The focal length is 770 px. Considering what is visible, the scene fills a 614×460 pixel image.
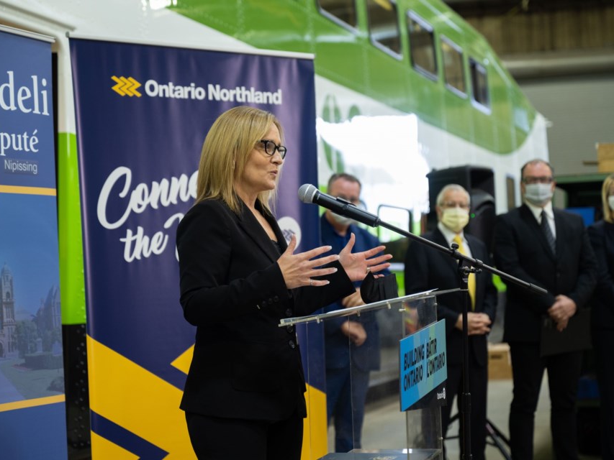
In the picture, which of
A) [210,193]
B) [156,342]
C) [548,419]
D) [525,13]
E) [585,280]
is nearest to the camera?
[210,193]

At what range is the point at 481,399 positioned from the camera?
14.3ft

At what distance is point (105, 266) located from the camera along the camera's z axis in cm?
332

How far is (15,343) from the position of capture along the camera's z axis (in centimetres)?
294

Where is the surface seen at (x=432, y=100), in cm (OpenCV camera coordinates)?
(125, -130, 766)

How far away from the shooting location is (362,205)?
570 cm

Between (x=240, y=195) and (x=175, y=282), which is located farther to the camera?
(x=175, y=282)

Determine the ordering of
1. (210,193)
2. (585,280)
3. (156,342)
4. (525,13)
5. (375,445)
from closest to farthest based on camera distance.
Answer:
(210,193) → (375,445) → (156,342) → (585,280) → (525,13)

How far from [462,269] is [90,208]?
1609mm

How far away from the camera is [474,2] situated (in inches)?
749

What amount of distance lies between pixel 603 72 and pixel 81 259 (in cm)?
1797

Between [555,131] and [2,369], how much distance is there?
1901cm

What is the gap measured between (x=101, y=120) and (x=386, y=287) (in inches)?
63.7

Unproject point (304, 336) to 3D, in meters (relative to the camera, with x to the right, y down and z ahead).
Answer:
(-0.01, 0.53, 3.83)

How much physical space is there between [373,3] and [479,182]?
69.4 inches

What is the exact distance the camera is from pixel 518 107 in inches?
468

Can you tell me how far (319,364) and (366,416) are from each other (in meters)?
0.24

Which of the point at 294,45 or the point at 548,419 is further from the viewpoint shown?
the point at 548,419

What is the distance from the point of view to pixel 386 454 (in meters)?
2.52

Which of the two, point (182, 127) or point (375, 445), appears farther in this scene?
point (182, 127)

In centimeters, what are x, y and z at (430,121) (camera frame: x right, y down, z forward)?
(121, -107, 756)

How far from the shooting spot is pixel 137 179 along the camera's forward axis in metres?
3.44

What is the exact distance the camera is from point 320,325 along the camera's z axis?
2492 millimetres
